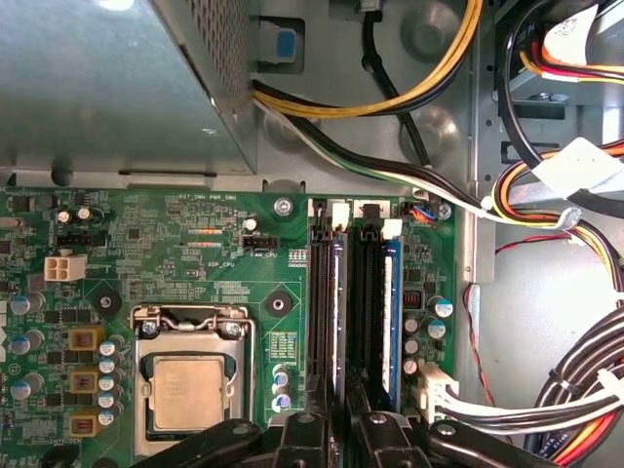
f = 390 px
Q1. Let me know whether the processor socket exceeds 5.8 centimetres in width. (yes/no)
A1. No

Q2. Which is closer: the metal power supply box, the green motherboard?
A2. The metal power supply box

